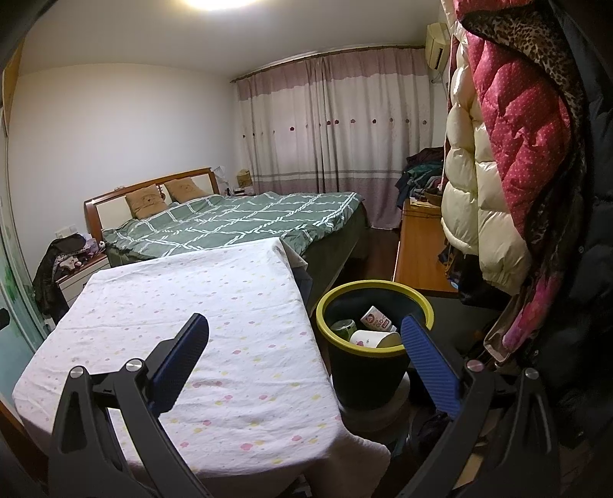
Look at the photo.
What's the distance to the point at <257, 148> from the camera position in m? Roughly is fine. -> 3.3m
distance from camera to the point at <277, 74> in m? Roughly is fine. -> 2.8m
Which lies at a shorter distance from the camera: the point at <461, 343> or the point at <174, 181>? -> the point at <461, 343>
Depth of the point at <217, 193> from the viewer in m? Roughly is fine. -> 3.2m
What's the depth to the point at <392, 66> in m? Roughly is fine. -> 2.1m
